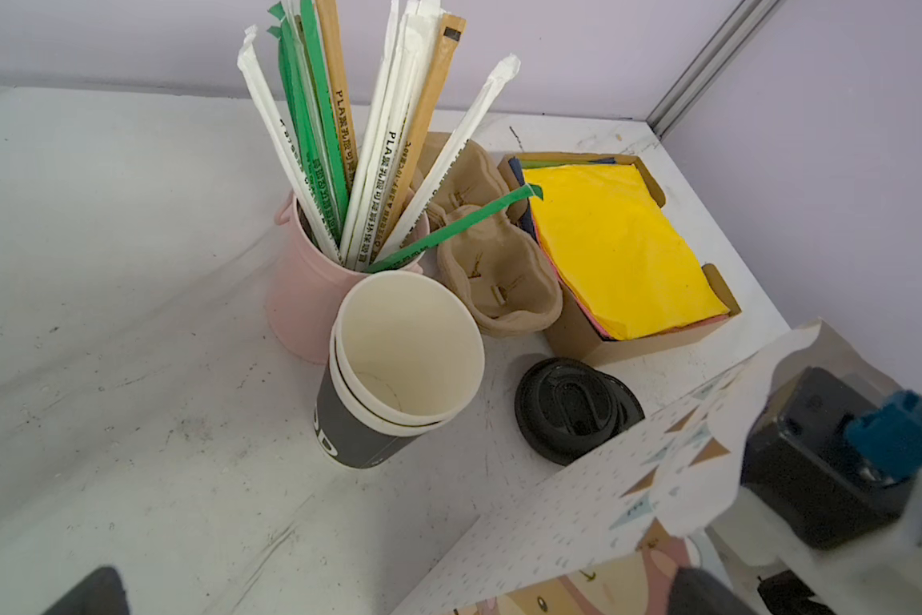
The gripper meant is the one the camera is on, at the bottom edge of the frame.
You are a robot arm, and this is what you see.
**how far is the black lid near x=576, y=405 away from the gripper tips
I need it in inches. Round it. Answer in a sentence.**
The separation between the fingertips and the black lid near x=576, y=405 measures 15 inches.

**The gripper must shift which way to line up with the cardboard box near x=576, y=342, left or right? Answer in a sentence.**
In the photo, the cardboard box near x=576, y=342 is found to the right of the gripper.

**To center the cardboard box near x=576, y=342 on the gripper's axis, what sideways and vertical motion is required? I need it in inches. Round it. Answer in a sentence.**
In gripper coordinates, pointing the fingers straight at the cardboard box near x=576, y=342 calls for a shift of 6 inches to the right and 7 inches down.

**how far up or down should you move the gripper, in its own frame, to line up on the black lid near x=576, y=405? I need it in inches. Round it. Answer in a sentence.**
The up/down offset of the black lid near x=576, y=405 from the tool axis, in the end effector's frame, is 8 inches down.

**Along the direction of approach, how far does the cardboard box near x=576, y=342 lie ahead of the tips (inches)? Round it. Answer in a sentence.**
The forward distance from the fingertips along the gripper's axis to the cardboard box near x=576, y=342 is 14 inches.

